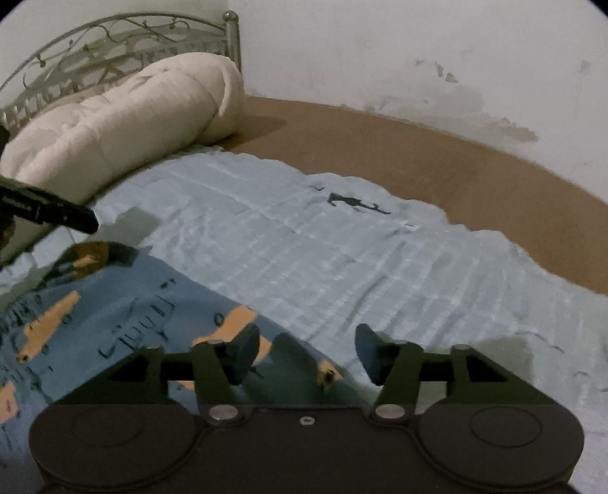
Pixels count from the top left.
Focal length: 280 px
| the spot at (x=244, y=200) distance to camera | 35 cm |
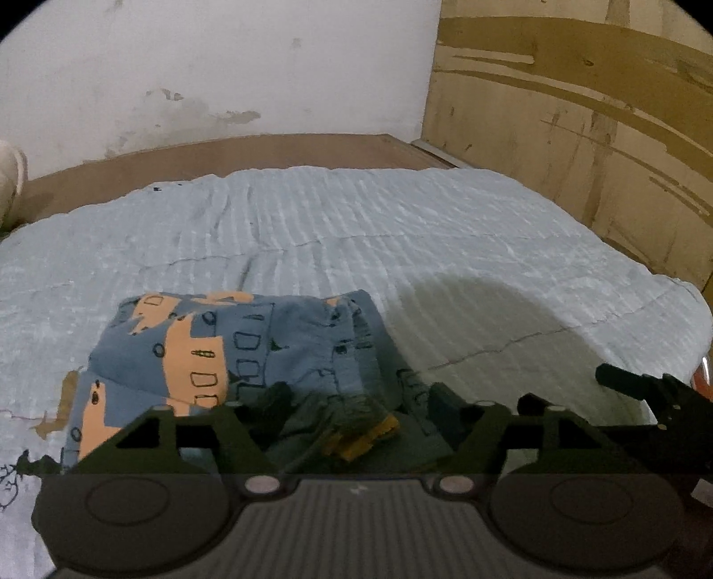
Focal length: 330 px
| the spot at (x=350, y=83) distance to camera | 119 cm |
